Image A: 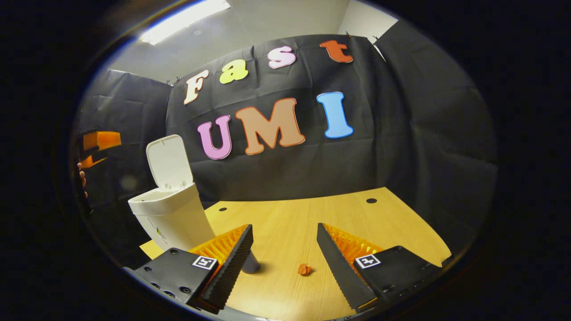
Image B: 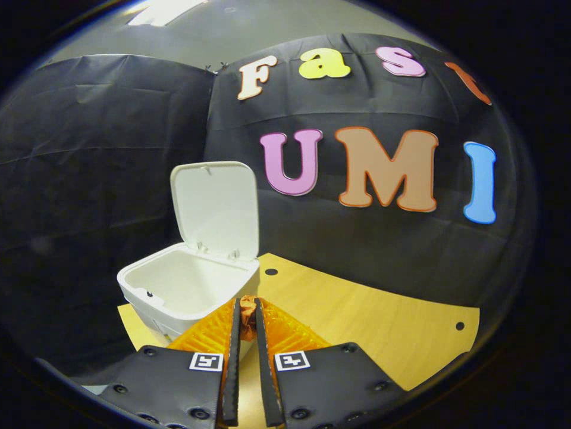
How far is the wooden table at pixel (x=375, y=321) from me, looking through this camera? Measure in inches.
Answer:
Around 18.6 in
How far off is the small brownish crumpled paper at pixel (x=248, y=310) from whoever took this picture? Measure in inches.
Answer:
Around 4.7 in
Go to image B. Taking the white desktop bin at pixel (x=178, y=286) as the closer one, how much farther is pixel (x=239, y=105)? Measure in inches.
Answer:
Around 25.0 in
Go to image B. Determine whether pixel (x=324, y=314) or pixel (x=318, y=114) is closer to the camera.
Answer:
Pixel (x=324, y=314)
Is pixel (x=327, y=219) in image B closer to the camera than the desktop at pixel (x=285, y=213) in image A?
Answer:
No
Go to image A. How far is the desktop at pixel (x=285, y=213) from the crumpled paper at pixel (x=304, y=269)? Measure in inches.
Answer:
Around 15.0 in
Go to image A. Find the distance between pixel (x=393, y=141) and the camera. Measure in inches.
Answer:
Around 26.6 in
